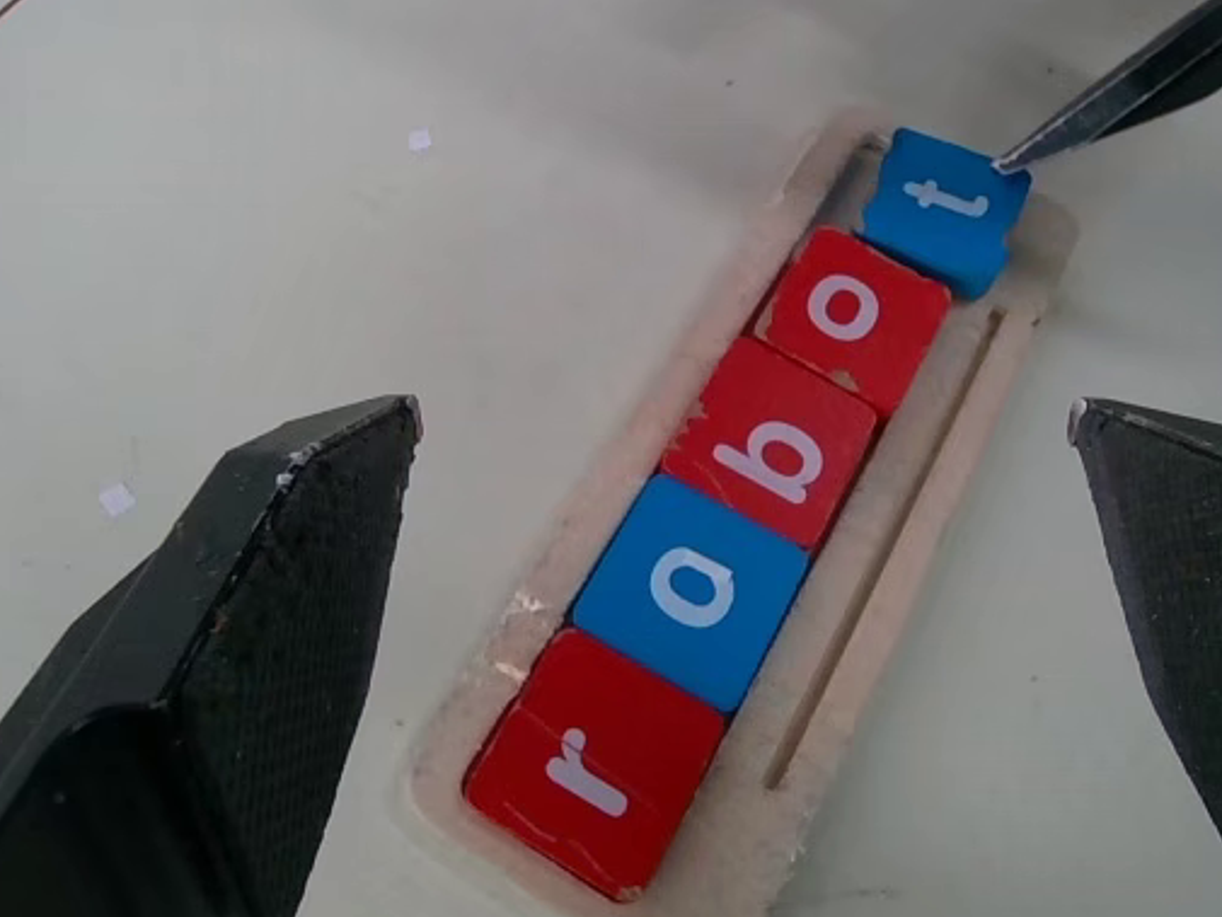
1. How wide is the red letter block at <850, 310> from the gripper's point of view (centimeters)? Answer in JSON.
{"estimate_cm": 3.0}
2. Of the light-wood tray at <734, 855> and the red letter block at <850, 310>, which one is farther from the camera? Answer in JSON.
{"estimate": "red letter block"}
